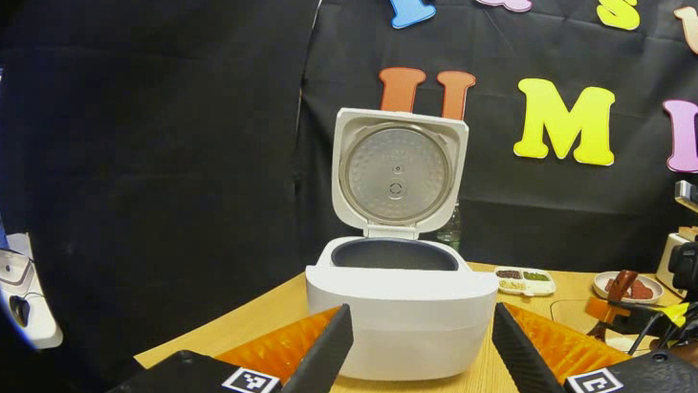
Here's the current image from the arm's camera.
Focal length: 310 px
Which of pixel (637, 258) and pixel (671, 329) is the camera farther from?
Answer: I'd go with pixel (637, 258).
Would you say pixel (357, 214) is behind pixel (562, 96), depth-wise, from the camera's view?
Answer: nope
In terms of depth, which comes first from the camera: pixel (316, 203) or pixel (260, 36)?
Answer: The closer one is pixel (260, 36).
